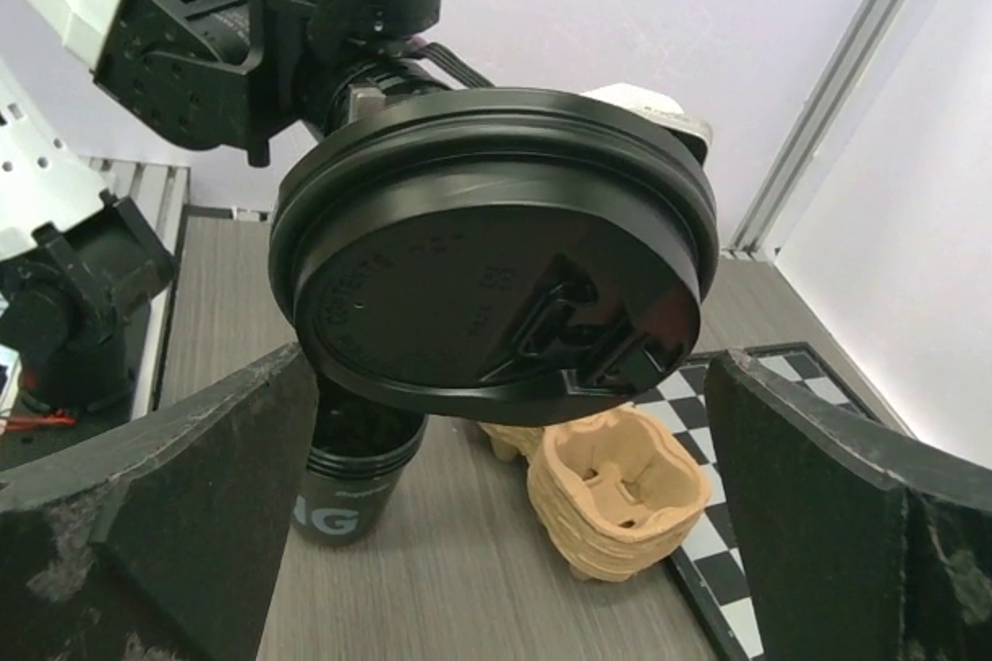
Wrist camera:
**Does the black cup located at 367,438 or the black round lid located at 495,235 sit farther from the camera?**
The black cup, by depth.

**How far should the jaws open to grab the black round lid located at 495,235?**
Roughly 8.4 cm.

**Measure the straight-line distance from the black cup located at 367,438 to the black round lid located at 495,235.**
It's about 36.2 cm.

